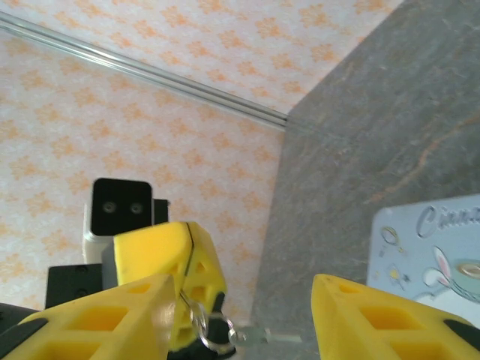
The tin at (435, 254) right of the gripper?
Yes.
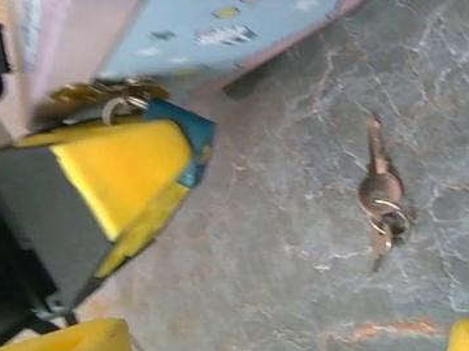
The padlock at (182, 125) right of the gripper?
No.
